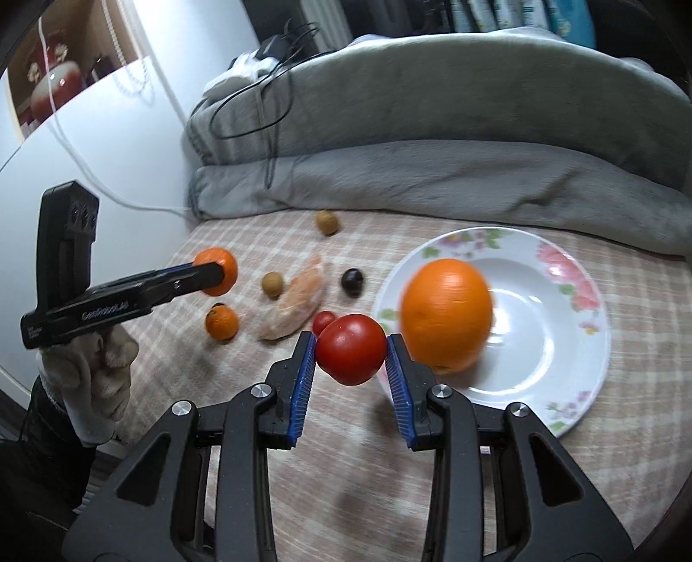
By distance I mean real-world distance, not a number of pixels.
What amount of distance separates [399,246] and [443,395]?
0.693 ft

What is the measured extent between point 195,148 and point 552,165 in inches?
23.07

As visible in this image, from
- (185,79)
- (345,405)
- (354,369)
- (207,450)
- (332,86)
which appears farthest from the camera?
(185,79)

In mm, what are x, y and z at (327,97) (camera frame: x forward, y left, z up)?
(283, 25, 220)

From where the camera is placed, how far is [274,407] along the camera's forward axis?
0.075 metres

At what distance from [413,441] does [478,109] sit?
297mm

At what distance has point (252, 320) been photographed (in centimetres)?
26.3

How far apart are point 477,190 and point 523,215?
0.057 m

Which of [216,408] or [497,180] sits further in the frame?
[497,180]

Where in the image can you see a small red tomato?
(324, 321)

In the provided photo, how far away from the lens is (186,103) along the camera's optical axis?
1.290 feet

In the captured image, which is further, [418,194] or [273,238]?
[273,238]

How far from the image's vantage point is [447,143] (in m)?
0.256

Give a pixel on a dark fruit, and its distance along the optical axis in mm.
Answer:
(351, 281), 239 mm

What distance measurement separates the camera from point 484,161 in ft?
0.778

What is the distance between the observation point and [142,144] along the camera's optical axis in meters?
0.348

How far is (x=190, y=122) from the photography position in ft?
1.301

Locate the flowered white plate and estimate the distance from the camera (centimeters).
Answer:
[558,341], 14.3 centimeters

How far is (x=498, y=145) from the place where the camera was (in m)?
0.227

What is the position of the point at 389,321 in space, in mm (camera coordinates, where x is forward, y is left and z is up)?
(187, -30, -35)

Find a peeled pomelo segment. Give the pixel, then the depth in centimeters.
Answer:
[298,302], 23.0 centimeters

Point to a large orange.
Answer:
[446, 314]
